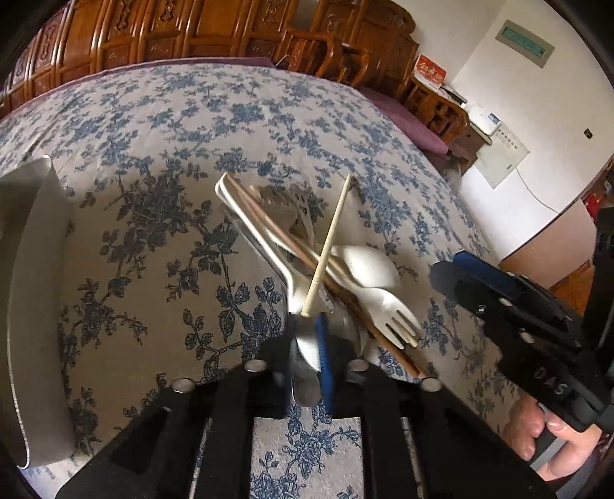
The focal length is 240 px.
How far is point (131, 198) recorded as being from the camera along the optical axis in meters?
0.150

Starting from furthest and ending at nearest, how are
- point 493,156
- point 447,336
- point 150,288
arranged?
1. point 493,156
2. point 447,336
3. point 150,288

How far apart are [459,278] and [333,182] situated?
6.68 inches

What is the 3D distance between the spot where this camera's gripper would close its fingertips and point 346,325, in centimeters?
3.1

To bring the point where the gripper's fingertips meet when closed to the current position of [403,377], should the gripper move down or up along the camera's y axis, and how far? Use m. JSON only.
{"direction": "down", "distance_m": 0.054}

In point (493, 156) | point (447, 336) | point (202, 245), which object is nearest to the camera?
point (202, 245)

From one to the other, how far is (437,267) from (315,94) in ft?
1.428

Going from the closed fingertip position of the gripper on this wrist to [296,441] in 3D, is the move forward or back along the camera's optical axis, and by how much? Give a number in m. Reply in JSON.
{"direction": "back", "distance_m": 0.021}

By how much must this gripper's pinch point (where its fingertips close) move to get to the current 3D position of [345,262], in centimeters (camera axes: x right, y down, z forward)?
(2.7, -3.4, 3.5)

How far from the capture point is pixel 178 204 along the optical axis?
0.163 m

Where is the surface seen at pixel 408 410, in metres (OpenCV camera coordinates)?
(0.035, 0.051, 0.064)

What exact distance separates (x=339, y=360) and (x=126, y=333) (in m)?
0.123

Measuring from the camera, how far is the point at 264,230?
15.7cm

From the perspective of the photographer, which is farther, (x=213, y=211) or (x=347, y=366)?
(x=213, y=211)

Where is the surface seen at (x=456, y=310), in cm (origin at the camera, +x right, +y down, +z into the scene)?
(16.0, 5.2, 21.2)

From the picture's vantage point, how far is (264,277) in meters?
0.159

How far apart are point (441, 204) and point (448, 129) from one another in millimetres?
1054

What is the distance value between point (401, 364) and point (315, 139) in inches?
10.74

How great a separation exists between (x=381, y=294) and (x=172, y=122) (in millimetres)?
287

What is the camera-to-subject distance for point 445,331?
0.192 m

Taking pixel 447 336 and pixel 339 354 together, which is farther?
pixel 447 336

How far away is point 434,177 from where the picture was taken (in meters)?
0.367

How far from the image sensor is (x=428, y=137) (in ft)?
2.773

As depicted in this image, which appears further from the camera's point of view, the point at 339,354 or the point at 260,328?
the point at 260,328

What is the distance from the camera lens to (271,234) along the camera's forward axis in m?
0.156

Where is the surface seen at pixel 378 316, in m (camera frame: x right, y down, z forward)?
(0.048, 0.037, 0.150)

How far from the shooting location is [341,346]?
0.094 metres
